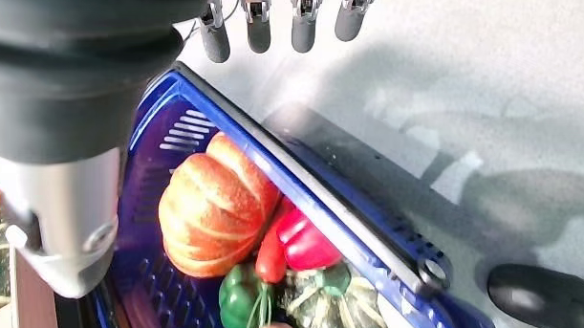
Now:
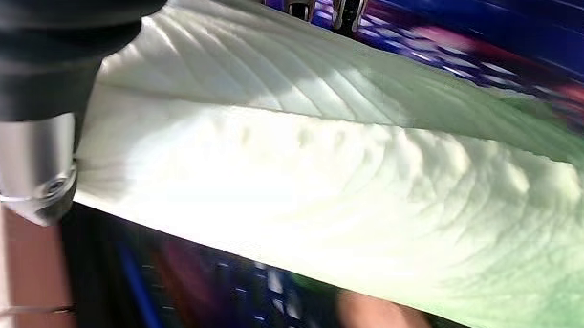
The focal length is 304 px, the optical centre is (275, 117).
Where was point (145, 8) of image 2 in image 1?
on the gripper
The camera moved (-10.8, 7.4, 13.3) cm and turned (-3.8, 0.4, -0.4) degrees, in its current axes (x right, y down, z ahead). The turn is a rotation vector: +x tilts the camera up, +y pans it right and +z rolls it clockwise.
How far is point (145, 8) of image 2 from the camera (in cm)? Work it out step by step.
Match in image 1: it moves with the camera, so can't triangulate
Depth by eye: about 6.0 cm
